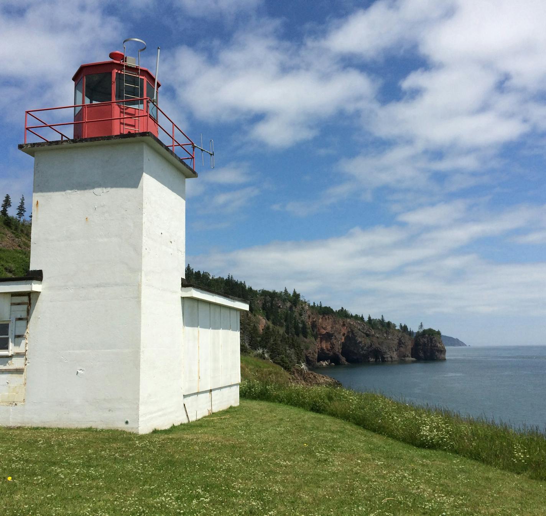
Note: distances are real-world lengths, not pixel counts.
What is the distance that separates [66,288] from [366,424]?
1000 cm

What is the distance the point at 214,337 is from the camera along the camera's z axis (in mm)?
16844

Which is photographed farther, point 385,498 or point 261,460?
point 261,460

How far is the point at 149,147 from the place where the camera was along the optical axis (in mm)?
13188

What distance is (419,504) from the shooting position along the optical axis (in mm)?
7715

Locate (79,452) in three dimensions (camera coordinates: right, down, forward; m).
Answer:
(-3.75, 3.79, 9.23)

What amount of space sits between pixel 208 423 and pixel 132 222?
650 cm

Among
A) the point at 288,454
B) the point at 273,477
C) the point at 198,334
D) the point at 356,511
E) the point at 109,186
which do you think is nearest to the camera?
the point at 356,511

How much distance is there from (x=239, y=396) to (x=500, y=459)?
41.2 ft

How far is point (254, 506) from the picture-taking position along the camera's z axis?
7.10 m

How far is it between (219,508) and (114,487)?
1.75 metres

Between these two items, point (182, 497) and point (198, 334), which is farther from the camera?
point (198, 334)

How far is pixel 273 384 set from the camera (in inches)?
897

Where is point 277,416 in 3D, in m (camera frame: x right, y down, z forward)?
(0.15, 5.44, 16.34)

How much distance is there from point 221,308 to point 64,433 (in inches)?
296

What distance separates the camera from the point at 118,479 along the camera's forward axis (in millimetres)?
7766

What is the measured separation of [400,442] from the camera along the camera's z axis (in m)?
13.5

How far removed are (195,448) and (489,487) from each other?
6.06 meters

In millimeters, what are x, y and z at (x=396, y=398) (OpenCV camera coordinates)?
(9624, 10941, 37125)

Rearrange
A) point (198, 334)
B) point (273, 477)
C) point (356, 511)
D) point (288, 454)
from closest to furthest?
point (356, 511)
point (273, 477)
point (288, 454)
point (198, 334)

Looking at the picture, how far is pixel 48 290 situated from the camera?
12.6 m

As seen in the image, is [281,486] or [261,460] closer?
[281,486]

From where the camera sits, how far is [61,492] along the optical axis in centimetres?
698
